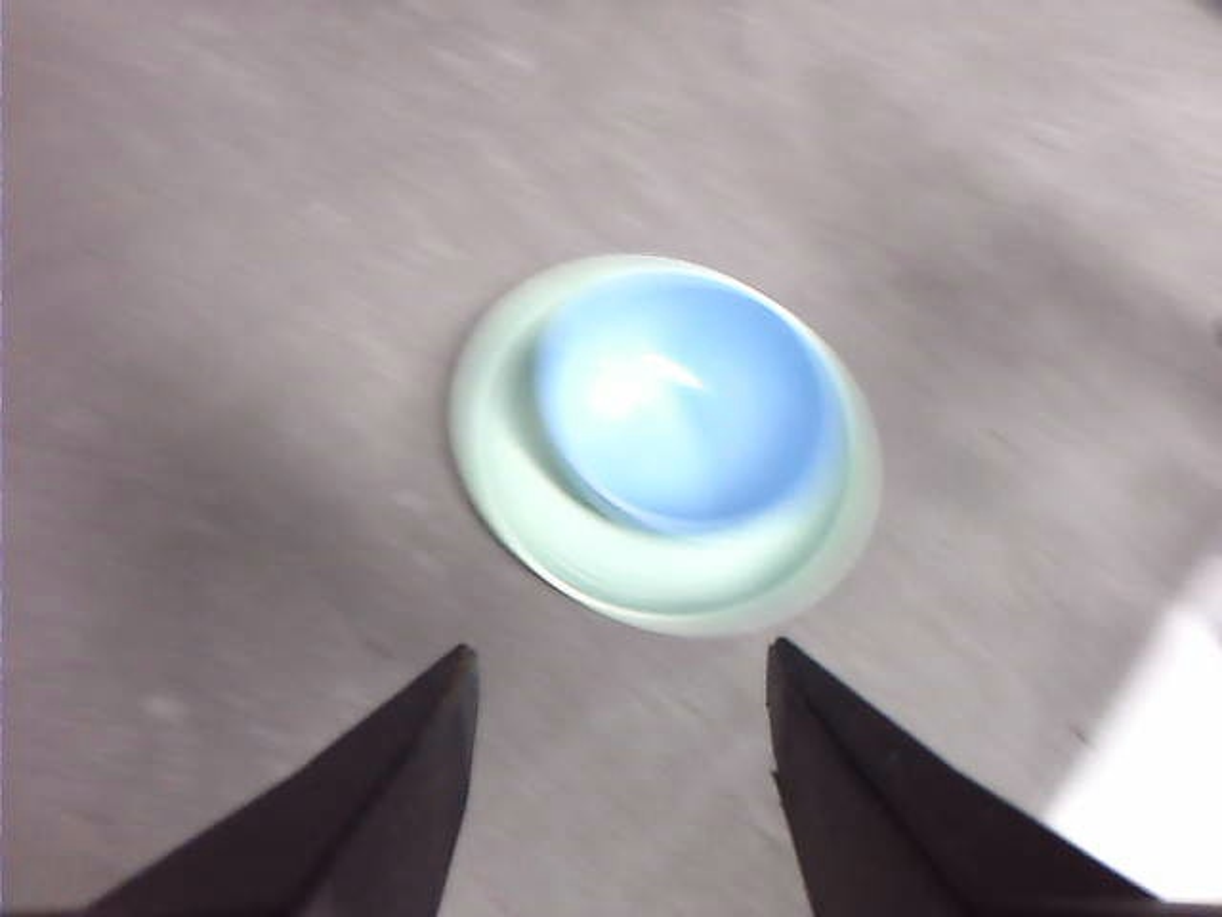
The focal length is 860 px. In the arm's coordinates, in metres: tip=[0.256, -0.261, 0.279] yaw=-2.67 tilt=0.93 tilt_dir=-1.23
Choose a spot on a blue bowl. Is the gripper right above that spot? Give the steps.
Blue bowl: pixel (690, 405)
Going straight down, the gripper lands at: (515, 881)
Error right in the picture ≈ 0.075 m
Error up in the picture ≈ 0.222 m
Picture right, in the arm's axes = (cos(yaw), sin(yaw)) = (cos(-2.67), sin(-2.67)) = (-0.891, -0.454)
Picture up, in the arm's axes = (-sin(yaw), cos(yaw)) = (0.454, -0.891)
Move = error right · picture right + error up · picture up = 0.075 · (-0.891, -0.454) + 0.222 · (0.454, -0.891) = (0.034, -0.232) m
New position = tip + move = (0.256, -0.261) + (0.034, -0.232) = (0.290, -0.493) m
Distance to move = √(0.034² + (-0.232)²) = 0.234 m
Lined up (within 0.02 m)? 0.234 ≥ 0.02, so no
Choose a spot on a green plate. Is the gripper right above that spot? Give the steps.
Green plate: pixel (736, 581)
Going straight down, the gripper lands at: (515, 881)
Error right in the picture ≈ 0.097 m
Error up in the picture ≈ 0.130 m
Picture right, in the arm's axes = (cos(yaw), sin(yaw)) = (cos(-2.67), sin(-2.67)) = (-0.891, -0.454)
Picture up, in the arm's axes = (-sin(yaw), cos(yaw)) = (0.454, -0.891)
Move = error right · picture right + error up · picture up = 0.097 · (-0.891, -0.454) + 0.130 · (0.454, -0.891) = (-0.027, -0.160) m
New position = tip + move = (0.256, -0.261) + (-0.027, -0.160) = (0.229, -0.421) m
Distance to move = √((-0.027)² + (-0.160)²) = 0.162 m
Lined up (within 0.02 m)? 0.162 ≥ 0.02, so no
